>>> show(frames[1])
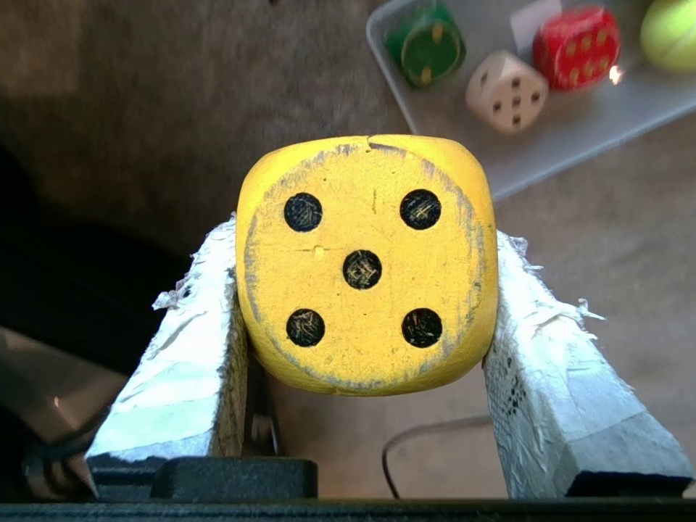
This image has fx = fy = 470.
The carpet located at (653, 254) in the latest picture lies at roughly 55.2 centimetres from the camera.
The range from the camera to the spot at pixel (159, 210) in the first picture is 48.5 centimetres.
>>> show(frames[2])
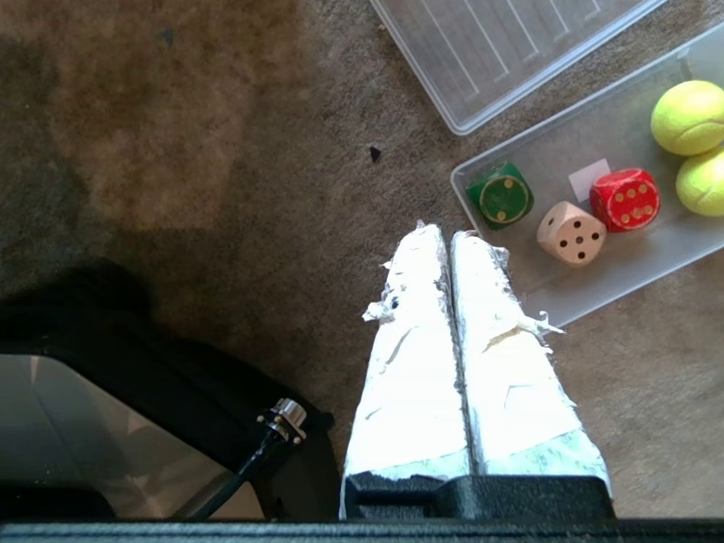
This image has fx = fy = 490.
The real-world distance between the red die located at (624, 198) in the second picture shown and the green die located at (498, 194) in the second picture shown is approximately 11.7 centimetres.
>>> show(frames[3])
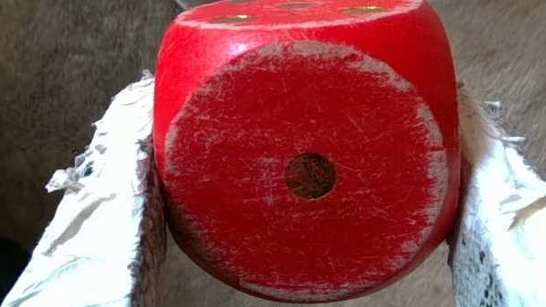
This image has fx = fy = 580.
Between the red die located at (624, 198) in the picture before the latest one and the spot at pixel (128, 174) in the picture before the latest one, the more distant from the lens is the spot at pixel (128, 174) in the picture before the latest one.
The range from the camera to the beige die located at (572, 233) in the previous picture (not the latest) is 43.9 centimetres.
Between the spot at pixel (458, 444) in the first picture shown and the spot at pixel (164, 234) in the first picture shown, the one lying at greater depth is the spot at pixel (458, 444) in the first picture shown.
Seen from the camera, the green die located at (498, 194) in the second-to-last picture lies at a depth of 43.6 centimetres.
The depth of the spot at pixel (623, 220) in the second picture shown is 43.2 centimetres.
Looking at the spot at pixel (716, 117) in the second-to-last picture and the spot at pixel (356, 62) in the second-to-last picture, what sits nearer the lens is the spot at pixel (716, 117) in the second-to-last picture.
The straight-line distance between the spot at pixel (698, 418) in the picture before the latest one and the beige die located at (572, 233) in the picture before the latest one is 31.0 centimetres.
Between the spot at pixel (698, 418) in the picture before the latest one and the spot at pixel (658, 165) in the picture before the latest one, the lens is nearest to the spot at pixel (658, 165) in the picture before the latest one.
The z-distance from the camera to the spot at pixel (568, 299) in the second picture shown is 47.7 centimetres.
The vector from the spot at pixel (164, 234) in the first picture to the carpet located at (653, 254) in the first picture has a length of 55.2 centimetres.
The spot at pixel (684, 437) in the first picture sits 75.5 centimetres from the camera.
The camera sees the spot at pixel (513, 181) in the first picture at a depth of 41.2 centimetres.
